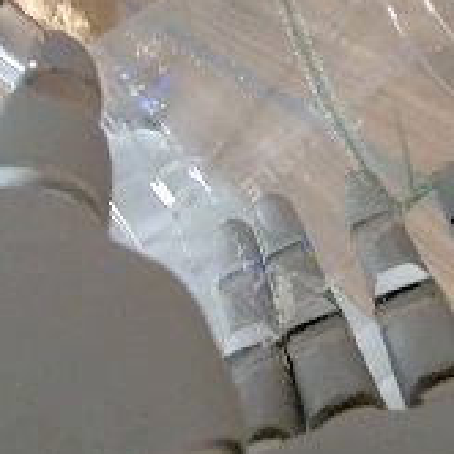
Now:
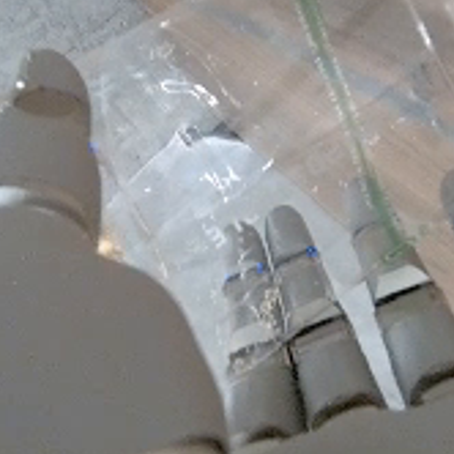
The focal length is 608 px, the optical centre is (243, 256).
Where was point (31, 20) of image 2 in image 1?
out of view
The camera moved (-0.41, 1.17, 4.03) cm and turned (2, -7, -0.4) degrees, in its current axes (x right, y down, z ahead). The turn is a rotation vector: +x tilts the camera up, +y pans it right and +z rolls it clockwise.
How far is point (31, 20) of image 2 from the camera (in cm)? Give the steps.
Same point in image 1: out of view, so can't triangulate
Depth by eye: about 83.3 cm
